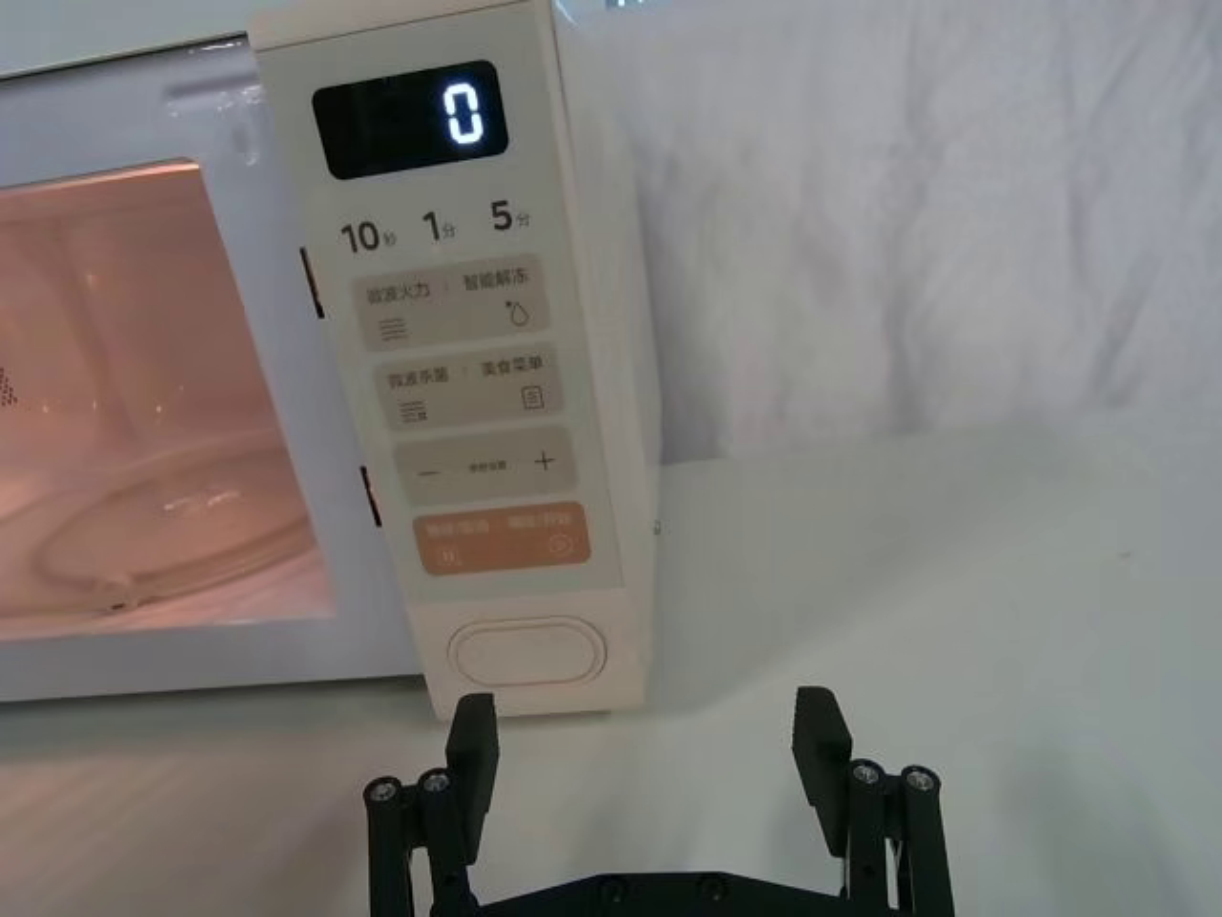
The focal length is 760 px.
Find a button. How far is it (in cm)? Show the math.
Position in the image: (529, 652)
Edge pixels: (449, 658), (605, 646)
Span in the image = sqrt((605 - 449)^2 + (658 - 646)^2) = 156 px
True span: about 5.7 cm
Distance = focal length * true span / span in the image = 760 * 5.7 / 156 = 27.8 cm
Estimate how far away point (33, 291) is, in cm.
51.6
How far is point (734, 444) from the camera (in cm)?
59.6
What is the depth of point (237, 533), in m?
0.398
